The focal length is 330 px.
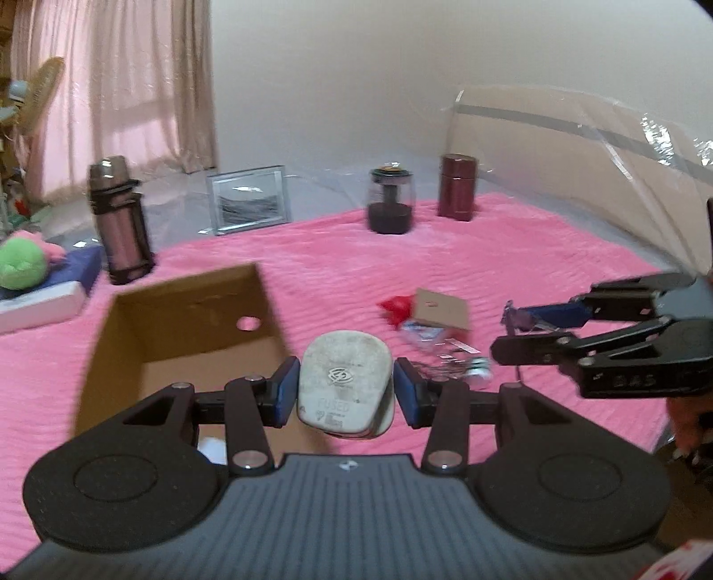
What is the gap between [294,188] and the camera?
1240mm

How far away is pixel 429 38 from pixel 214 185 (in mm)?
1397

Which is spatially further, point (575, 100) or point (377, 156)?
point (377, 156)

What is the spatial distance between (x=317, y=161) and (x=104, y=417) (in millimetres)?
1416

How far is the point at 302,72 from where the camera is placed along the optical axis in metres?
1.253

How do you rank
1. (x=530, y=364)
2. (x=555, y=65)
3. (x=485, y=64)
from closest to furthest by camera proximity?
(x=530, y=364), (x=555, y=65), (x=485, y=64)

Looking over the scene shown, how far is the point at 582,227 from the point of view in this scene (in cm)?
89.9

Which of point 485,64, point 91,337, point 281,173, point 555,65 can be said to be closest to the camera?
point 91,337

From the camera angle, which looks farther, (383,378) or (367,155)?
(367,155)

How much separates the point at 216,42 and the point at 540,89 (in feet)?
4.653

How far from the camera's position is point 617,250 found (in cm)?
73.7

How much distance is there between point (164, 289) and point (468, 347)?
42.7 cm

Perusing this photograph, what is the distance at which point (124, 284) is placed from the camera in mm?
644

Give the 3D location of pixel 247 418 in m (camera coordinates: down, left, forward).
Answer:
(0.034, 0.026, 0.077)

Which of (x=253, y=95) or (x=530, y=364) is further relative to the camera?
(x=253, y=95)

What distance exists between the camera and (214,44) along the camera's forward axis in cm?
103.7

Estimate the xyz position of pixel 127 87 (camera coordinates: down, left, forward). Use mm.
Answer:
(-1200, 1355, 1444)

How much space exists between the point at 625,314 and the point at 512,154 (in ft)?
4.795

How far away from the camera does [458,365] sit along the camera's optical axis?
410 mm

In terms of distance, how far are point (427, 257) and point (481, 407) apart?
0.625 metres

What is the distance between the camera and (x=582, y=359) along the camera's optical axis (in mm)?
128

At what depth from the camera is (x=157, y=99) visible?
158.3 centimetres

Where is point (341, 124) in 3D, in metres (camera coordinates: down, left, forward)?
(-0.743, 0.033, 1.438)
